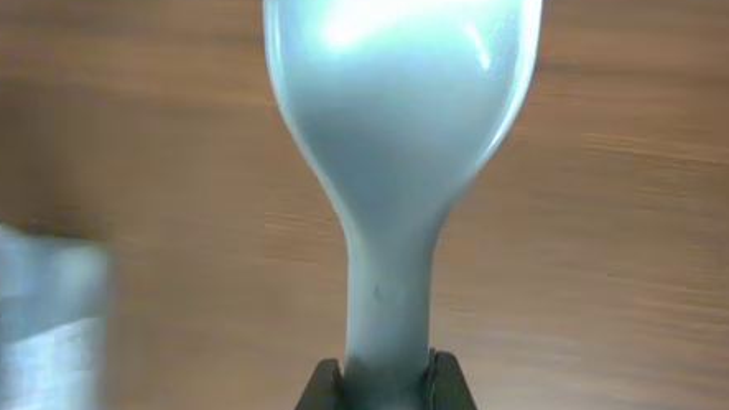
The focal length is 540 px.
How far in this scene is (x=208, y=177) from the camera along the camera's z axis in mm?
322

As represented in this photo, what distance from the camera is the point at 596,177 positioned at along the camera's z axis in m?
0.310

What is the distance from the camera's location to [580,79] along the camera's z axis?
0.313 metres

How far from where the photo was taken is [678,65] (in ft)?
1.025

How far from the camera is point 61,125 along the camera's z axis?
1.076 ft

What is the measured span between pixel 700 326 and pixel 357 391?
0.959 feet

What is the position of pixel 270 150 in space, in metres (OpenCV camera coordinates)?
(-0.056, -0.033, 0.320)

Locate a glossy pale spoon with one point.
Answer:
(395, 93)

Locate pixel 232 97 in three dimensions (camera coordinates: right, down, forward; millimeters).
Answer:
(-80, -65, 323)

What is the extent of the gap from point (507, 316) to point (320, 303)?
0.109 meters

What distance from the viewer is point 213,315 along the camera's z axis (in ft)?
1.047

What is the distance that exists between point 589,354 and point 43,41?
0.381 metres

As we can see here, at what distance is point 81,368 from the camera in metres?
0.321

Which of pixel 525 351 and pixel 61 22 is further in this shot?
pixel 61 22

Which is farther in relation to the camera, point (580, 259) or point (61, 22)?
point (61, 22)

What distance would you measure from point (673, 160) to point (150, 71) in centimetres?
31.8

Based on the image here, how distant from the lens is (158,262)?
0.322 meters
